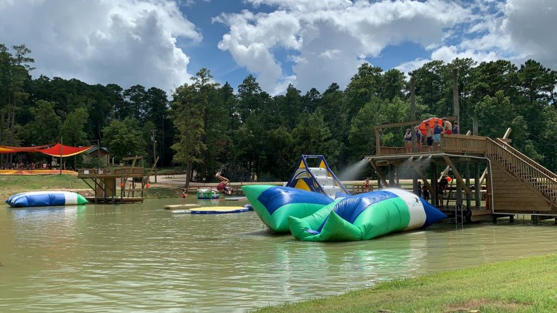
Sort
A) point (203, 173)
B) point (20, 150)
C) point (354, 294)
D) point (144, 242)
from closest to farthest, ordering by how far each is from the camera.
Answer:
1. point (354, 294)
2. point (144, 242)
3. point (20, 150)
4. point (203, 173)

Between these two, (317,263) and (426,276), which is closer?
(426,276)

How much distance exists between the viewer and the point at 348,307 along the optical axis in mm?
6984

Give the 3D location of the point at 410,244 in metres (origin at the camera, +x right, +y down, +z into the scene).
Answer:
(4.50, 3.00, 15.98)

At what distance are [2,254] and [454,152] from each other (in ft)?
62.4

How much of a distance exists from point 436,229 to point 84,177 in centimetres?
3440

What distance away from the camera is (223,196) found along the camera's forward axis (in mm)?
53406

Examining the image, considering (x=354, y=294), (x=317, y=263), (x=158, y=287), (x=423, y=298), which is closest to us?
(x=423, y=298)

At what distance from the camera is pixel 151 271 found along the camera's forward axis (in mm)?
12219

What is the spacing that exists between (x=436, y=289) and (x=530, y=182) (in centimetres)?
1716

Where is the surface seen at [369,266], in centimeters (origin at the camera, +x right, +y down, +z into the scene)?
(231, 279, 1187)

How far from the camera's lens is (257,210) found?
20.3 m

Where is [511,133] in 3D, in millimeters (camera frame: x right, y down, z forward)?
(33022, -3289, 66562)

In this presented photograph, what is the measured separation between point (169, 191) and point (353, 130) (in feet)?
97.4

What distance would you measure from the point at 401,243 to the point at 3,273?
479 inches

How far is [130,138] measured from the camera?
253 feet

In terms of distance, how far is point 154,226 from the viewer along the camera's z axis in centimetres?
2412

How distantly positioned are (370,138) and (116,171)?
130 ft

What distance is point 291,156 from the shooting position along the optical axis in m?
74.8

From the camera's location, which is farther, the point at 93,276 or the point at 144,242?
the point at 144,242

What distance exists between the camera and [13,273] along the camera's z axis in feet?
40.2

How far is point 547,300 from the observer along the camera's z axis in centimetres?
603

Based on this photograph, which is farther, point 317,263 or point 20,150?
point 20,150
